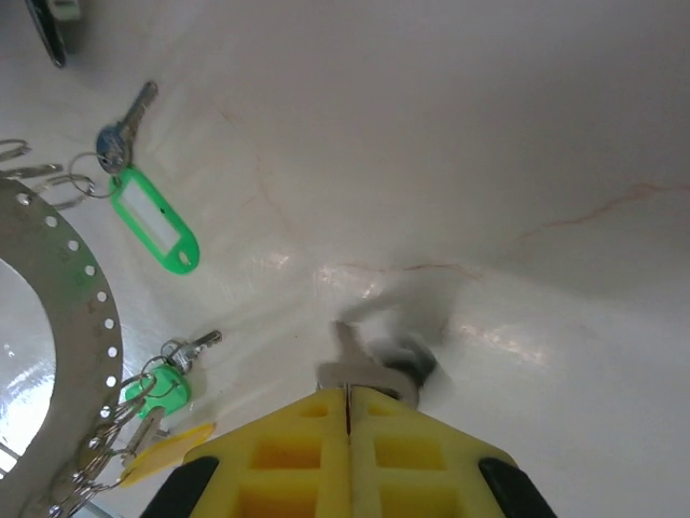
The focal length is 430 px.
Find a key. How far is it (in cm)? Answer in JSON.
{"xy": [115, 137], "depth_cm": 15.9}
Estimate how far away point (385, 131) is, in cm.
12.0
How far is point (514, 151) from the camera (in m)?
0.109
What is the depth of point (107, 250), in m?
0.183
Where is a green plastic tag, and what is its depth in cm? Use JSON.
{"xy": [142, 207], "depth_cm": 16.6}
